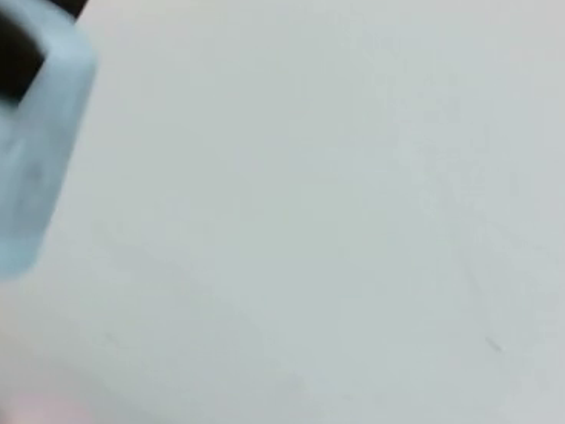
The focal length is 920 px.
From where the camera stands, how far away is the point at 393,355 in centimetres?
52.4

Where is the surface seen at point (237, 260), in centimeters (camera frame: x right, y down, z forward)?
(-2.7, 2.8, 54.5)

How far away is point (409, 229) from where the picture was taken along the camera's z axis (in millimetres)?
505

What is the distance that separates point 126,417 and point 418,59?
11.56 inches

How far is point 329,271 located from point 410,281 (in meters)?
0.047

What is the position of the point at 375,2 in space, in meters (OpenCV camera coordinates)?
(0.047, -0.106, 0.486)

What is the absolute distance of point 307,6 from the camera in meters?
0.499

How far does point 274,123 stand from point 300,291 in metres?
0.097

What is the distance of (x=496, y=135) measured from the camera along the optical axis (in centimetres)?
47.8

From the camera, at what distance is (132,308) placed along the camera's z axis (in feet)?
1.893

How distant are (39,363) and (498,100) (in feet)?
1.120

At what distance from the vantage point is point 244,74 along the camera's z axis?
20.44 inches

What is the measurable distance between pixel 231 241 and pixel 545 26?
0.206 m

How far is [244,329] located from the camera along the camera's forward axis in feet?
1.814

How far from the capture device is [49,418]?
0.490 meters

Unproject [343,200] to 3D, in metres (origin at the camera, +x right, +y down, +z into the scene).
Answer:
(0.033, -0.006, 0.514)

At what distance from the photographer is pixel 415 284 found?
20.10 inches

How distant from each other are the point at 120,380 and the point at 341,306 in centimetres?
16.2
